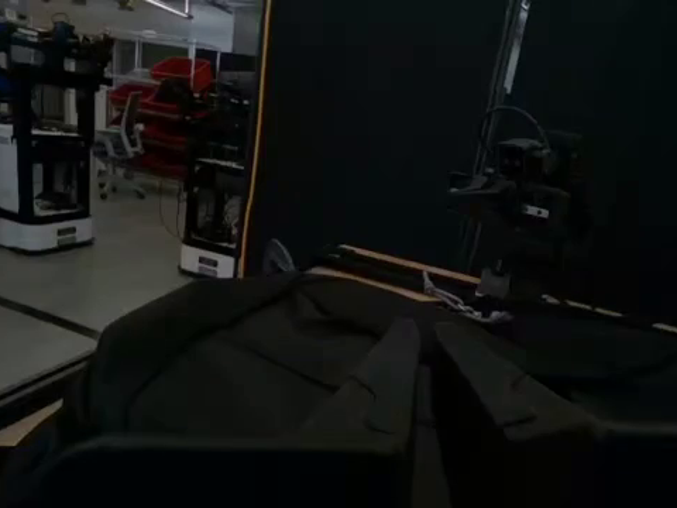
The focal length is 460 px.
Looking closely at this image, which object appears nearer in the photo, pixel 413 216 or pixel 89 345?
pixel 413 216

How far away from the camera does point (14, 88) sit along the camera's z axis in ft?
9.446

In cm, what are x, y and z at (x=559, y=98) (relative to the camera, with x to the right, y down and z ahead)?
(55.1, -39.0, 110.3)

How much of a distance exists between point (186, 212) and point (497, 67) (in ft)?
8.099

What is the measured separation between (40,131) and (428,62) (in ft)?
9.298

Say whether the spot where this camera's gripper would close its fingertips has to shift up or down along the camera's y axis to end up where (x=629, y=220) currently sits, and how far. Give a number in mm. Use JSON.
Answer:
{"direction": "up", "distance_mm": 100}

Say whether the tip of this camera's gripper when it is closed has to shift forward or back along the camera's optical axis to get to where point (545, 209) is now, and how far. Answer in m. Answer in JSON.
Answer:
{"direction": "forward", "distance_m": 0.431}

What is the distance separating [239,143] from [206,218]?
61.1 cm

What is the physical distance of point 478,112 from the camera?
1228 mm

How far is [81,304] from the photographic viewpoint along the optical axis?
261.1 centimetres

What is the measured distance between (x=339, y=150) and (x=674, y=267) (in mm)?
982

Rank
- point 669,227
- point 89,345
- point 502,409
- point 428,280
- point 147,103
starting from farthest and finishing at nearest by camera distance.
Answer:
point 147,103 → point 89,345 → point 669,227 → point 428,280 → point 502,409

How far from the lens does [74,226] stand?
11.213 feet

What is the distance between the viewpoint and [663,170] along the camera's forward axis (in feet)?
3.277

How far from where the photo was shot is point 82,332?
231.4cm

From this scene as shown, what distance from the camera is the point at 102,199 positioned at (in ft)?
16.244

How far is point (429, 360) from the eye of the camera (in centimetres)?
8.8

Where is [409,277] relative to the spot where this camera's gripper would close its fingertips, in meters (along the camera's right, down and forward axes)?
(0.114, 0.023, 0.728)

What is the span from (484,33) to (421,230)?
564 mm

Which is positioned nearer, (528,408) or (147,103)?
(528,408)

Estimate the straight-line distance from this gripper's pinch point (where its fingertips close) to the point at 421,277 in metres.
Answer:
0.747

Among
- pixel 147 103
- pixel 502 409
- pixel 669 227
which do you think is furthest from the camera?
pixel 147 103

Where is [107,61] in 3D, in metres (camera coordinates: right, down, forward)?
(-1.496, -1.253, 3.076)

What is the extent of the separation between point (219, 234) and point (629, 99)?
2.590 meters

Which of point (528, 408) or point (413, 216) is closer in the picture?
point (528, 408)

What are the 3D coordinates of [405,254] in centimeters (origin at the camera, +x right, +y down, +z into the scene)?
(20.9, 0.2, 141.1)

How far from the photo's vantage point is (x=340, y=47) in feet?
4.641
